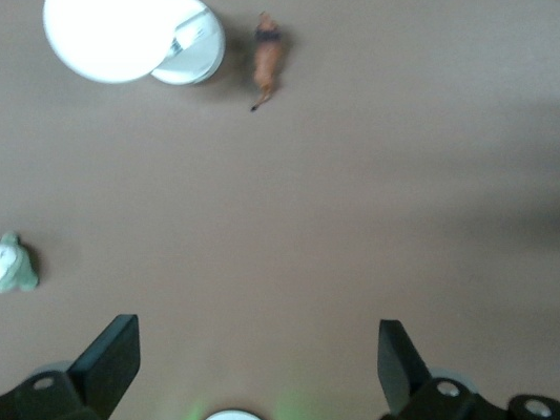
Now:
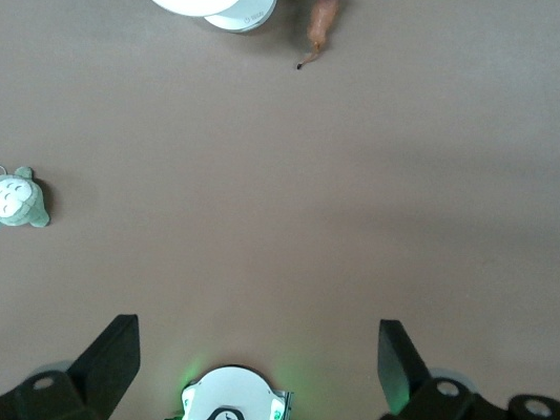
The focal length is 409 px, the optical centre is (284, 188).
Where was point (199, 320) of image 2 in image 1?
[191, 366]
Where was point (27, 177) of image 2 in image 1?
[13, 242]
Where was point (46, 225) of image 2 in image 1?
[35, 286]
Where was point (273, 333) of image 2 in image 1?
[266, 372]
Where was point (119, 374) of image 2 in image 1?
on the gripper
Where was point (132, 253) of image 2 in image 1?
[119, 306]
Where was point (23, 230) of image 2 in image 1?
[11, 295]
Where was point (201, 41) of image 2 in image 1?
[158, 96]
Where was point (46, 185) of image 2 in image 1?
[32, 247]
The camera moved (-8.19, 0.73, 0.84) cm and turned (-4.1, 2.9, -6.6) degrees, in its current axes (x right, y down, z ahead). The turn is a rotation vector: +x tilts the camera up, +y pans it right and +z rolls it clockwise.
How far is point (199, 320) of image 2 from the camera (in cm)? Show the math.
Match in image 1: (191, 366)
Lens distortion: small
With the camera's turn undone = (191, 366) rotated by (4.1, -2.9, 6.6) degrees = (154, 322)
Parallax in x = 154 - 199 = -45 px
Pixels from centre = 154 - 284 = -130 px
Depth = (focal length * move right - pixels from centre * move ahead) / parallax = (409 * (-8.19) - (-130) * 0.84) / (-45) = (-3349.71 - (-109.2)) / (-45) = -3240.51 / (-45) = 72.0 cm
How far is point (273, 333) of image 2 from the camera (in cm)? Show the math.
Match in image 1: (266, 372)
Lens distortion: small
With the camera's turn undone = (266, 372) rotated by (4.1, -2.9, 6.6) degrees = (227, 334)
Parallax in x = 227 - 273 = -46 px
Pixels from centre = 227 - 284 = -57 px
Depth = (focal length * move right - pixels from centre * move ahead) / parallax = (409 * (-8.19) - (-57) * 0.84) / (-46) = (-3349.71 - (-47.88)) / (-46) = -3301.83 / (-46) = 71.8 cm
